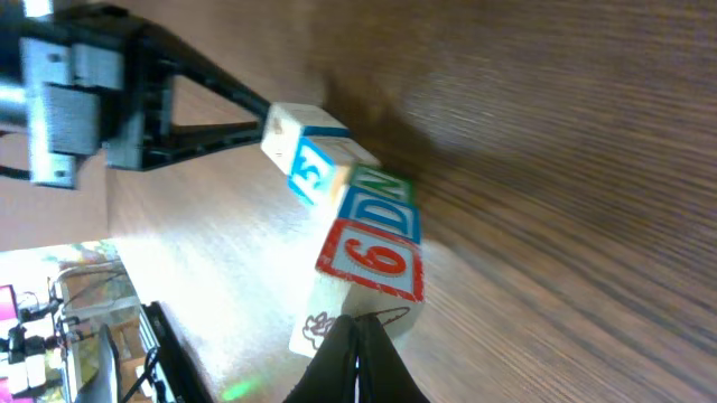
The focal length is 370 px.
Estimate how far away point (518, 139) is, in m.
0.13
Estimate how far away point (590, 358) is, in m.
0.12
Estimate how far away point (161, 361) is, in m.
0.45
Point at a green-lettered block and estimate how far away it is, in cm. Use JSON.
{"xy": [376, 180], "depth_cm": 16.0}
